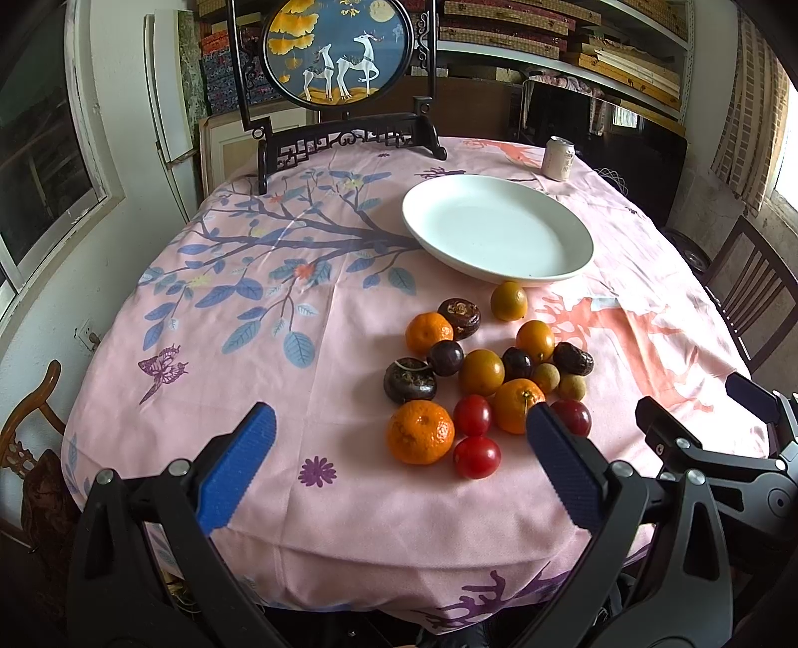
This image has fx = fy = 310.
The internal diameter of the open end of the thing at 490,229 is 0.248 meters.
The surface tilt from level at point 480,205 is 6 degrees.
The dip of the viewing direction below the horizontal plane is 49 degrees.
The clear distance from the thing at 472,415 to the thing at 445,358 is 0.020 meters.
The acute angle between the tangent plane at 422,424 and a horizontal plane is 3 degrees.
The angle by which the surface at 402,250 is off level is 0 degrees.
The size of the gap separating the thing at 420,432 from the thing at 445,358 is 0.027 meters.
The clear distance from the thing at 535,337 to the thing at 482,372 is 0.032 meters.
